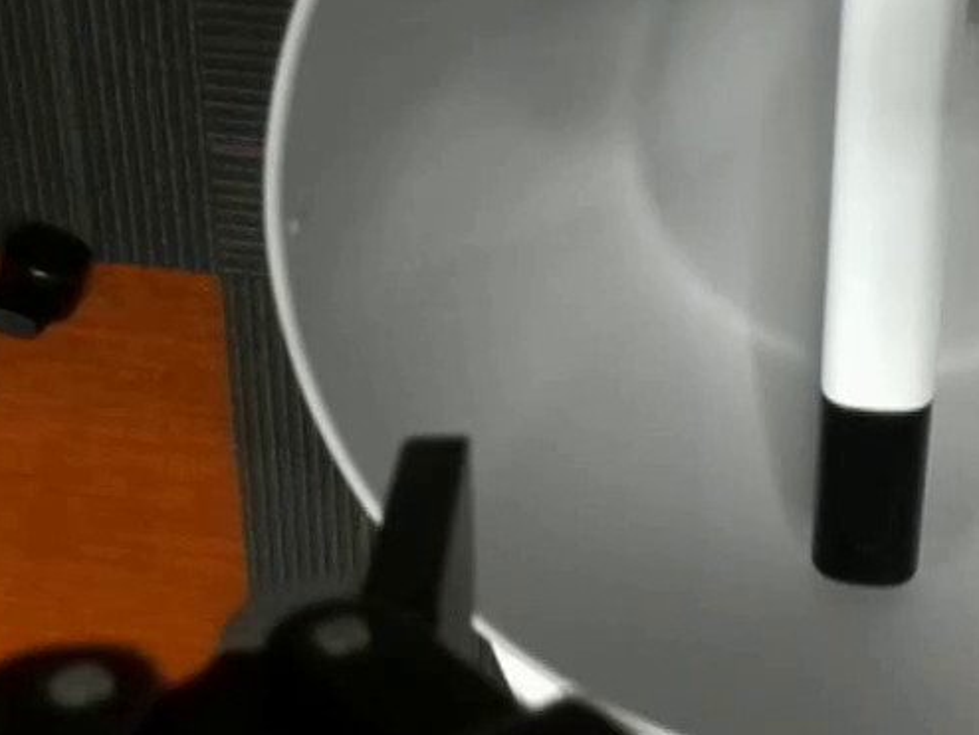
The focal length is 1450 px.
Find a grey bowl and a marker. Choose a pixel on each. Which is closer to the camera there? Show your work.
Grey bowl: pixel (518, 248), depth ≈ 22.9 cm
Marker: pixel (900, 70), depth ≈ 20.8 cm
Compare the depths: 20.8 < 22.9
Answer: marker
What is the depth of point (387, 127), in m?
0.197
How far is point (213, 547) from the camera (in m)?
1.216
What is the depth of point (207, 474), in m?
1.182
